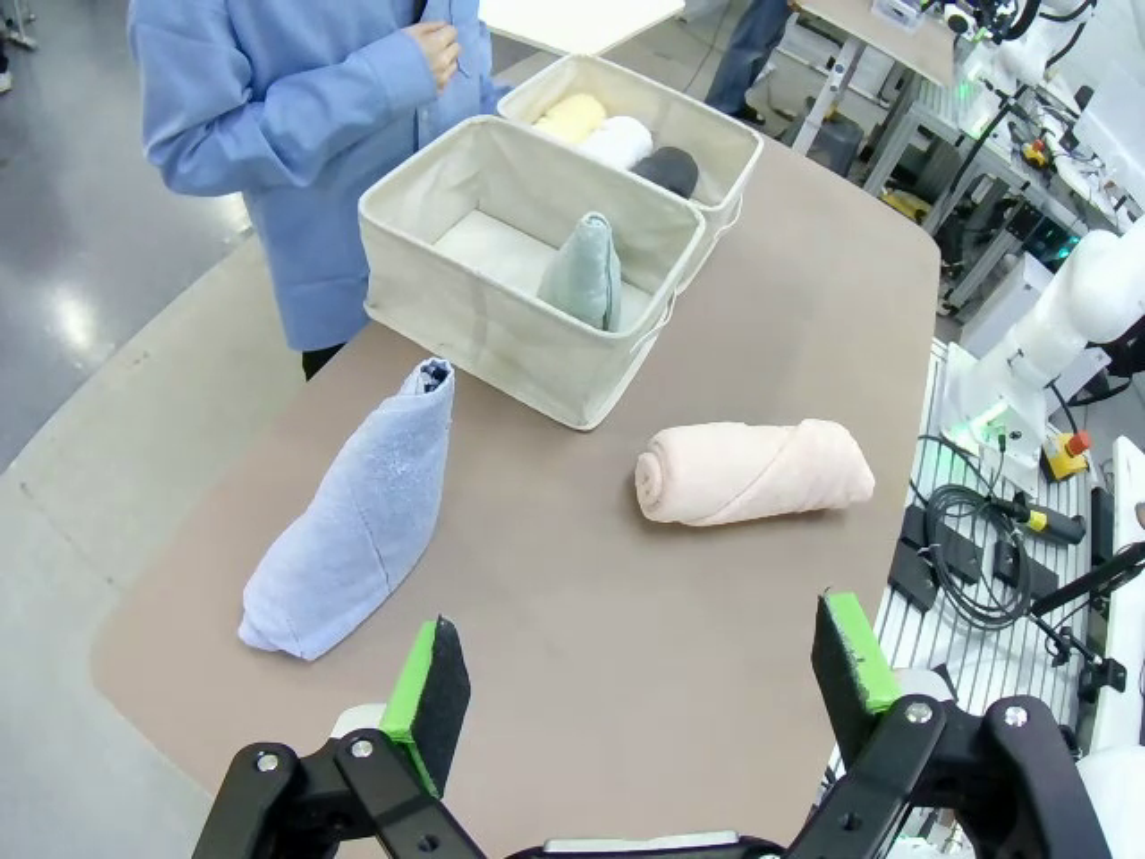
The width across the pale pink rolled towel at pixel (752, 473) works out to 0.09 m.
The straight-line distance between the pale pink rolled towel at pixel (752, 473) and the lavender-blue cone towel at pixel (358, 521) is 0.33 m.
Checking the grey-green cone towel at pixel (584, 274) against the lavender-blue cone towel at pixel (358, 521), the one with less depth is the lavender-blue cone towel.
